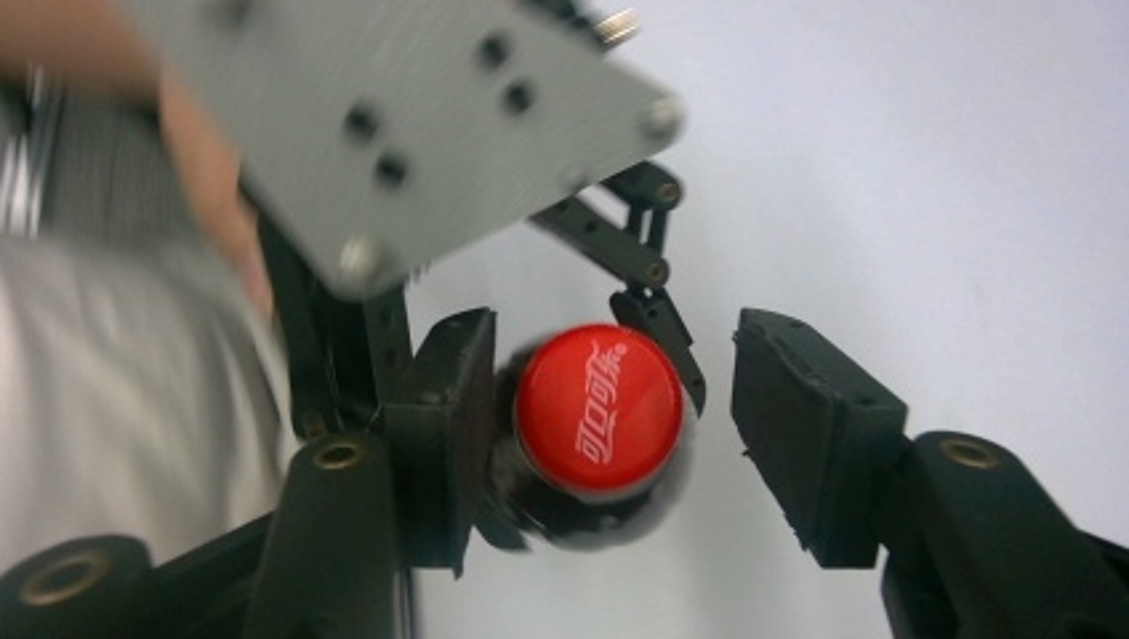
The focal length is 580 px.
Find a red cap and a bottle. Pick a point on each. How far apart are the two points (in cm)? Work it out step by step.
Red cap: at (600, 390), depth ~ 9.8 cm
Bottle: at (589, 453), depth ~ 9.5 cm
Gap in the image plane ~ 1.0 cm
Depth gap = 9.8 - 9.5 = 0.3 cm
Total distance = sqrt(gap in the image plane**2 + depth gap**2) = sqrt(1.0**2 + 0.3**2) = 1.0 cm
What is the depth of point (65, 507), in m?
0.230
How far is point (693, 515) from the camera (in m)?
0.286
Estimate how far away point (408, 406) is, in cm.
7.2
